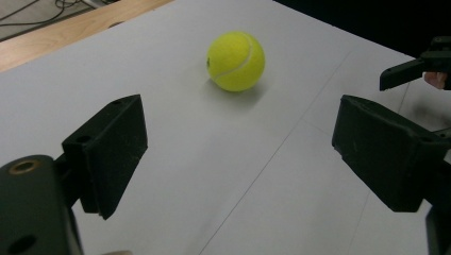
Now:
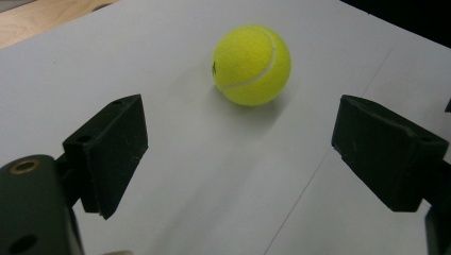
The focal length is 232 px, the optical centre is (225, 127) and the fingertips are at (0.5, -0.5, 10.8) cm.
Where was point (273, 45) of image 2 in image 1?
[250, 43]
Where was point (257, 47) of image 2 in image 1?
[239, 45]
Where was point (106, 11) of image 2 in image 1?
[120, 27]
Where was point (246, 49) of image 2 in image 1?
[230, 47]
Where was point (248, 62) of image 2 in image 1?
[232, 55]
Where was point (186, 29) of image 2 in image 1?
[185, 39]
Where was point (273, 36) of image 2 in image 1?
[250, 38]
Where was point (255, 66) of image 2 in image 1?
[238, 58]
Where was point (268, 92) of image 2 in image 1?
[249, 79]
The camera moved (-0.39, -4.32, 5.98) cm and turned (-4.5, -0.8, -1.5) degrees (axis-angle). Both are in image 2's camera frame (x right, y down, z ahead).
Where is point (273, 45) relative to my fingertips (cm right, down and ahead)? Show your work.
In image 1: (250, 43)
Lens distortion: small
With the camera's turn undone = (250, 43) rotated by (4.5, 0.8, 1.5) degrees = (257, 22)
Parallax in y = 22 − 45 = -23 px
Pixels from centre = 22 − 127 = -105 px
Depth = (focal length × move down − pixels from centre × move ahead) / parallax = (232 × (-4.32) − (-105) × 5.98) / (-23) = (-1002.24 − (-627.9)) / (-23) = -374.34 / (-23) = 16.3 cm
Right of the camera = (x − centre x) × depth / focal length = (273 − 225) × 16.3 / 232 = 3.4 cm
Down from the camera = (y − centre y) × depth / focal length = (45 − 127) × 16.3 / 232 = -5.8 cm
From the fingertips = (right, down, depth) − fingertips = (3.4, -5.8, 16.3) − (0.5, -0.5, 10.8) = (2.9, -5.3, 5.5) cm
Between the fingers? no
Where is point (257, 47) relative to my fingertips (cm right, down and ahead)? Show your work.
In image 1: (239, 45)
Lens distortion: small
With the camera's turn undone = (239, 45) rotated by (4.5, 0.8, 1.5) degrees = (245, 24)
Parallax in y = 24 − 47 = -23 px
Pixels from centre = 24 − 127 = -103 px
Depth = (focal length × move down − pixels from centre × move ahead) / parallax = (232 × (-4.32) − (-103) × 5.98) / (-23) = (-1002.24 − (-615.94)) / (-23) = -386.3 / (-23) = 16.8 cm
Right of the camera = (x − centre x) × depth / focal length = (257 − 225) × 16.8 / 232 = 2.3 cm
Down from the camera = (y − centre y) × depth / focal length = (47 − 127) × 16.8 / 232 = -5.8 cm
From the fingertips = (right, down, depth) − fingertips = (2.3, -5.8, 16.8) − (0.5, -0.5, 10.8) = (1.8, -5.3, 6.0) cm
Between the fingers? no
